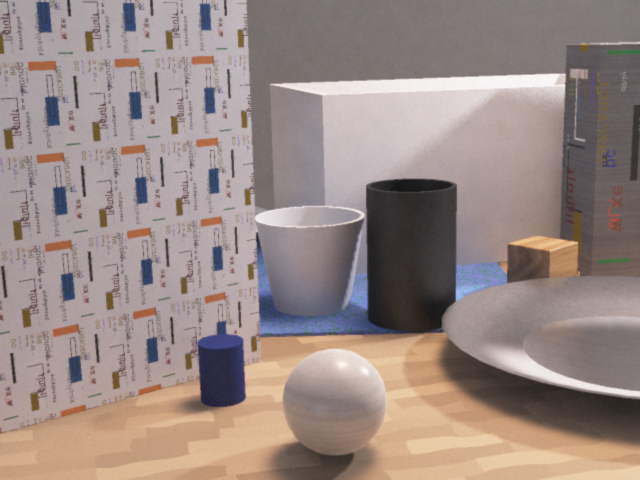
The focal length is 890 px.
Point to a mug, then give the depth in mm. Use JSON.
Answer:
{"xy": [411, 252], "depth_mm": 666}

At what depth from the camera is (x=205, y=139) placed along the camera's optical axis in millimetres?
575

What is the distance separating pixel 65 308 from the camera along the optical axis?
0.53m

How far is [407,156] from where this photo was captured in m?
0.84

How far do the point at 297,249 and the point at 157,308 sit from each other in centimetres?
16.0

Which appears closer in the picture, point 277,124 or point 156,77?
point 156,77

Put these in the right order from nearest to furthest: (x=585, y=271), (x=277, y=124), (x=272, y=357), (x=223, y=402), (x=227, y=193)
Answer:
(x=223, y=402) < (x=227, y=193) < (x=272, y=357) < (x=585, y=271) < (x=277, y=124)

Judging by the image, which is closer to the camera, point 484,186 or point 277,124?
point 484,186

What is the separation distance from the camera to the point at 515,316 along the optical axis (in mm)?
677

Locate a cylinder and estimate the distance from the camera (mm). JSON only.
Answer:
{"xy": [221, 370], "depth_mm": 548}

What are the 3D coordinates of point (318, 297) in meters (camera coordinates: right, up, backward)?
(-0.001, -0.046, -0.718)

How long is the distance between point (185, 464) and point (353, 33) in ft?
12.40

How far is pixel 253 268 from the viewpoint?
614 mm

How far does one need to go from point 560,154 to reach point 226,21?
429 mm

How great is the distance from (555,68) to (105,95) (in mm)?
3668

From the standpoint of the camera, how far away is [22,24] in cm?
49.3

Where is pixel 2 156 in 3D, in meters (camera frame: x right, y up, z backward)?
(-0.177, 0.047, -0.497)

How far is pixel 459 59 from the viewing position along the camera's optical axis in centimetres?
402.1

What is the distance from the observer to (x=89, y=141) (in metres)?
0.53
